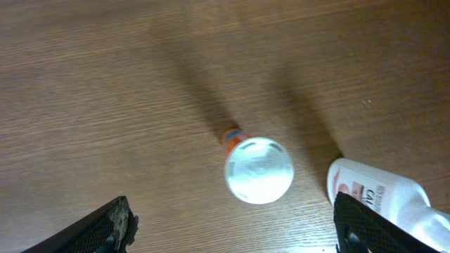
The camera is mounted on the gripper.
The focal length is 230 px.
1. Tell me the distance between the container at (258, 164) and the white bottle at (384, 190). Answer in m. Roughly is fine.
That's roughly 0.13 m.
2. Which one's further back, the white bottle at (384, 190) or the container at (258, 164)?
The white bottle.
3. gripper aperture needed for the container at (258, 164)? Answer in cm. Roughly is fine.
My estimate is 3 cm.
